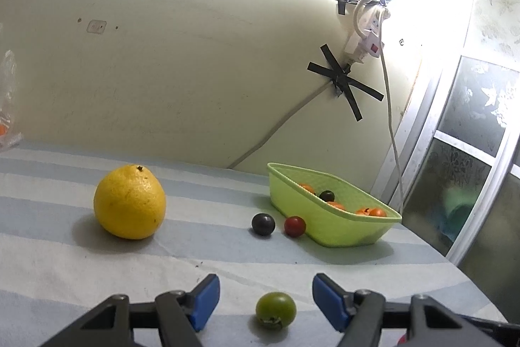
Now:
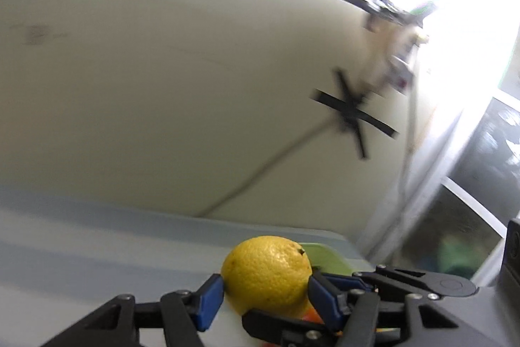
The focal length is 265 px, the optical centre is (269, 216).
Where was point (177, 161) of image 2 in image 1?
[210, 119]
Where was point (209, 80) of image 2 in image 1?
[231, 58]
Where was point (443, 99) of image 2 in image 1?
[422, 66]
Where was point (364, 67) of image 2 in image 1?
[344, 43]
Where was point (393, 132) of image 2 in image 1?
[377, 94]
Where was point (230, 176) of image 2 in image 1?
[252, 132]
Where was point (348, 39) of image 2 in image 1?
[328, 23]
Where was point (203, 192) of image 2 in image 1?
[232, 145]
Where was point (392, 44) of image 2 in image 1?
[360, 21]
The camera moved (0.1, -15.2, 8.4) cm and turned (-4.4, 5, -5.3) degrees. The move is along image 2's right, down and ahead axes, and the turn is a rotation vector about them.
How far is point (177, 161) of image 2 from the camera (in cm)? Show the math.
Match in image 1: (210, 119)
Lens distortion: too large to triangulate
Depth by eye: about 36.1 cm
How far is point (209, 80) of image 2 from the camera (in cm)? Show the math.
Match in image 1: (231, 58)
Lens distortion: too large to triangulate
Depth by eye: about 30.9 cm
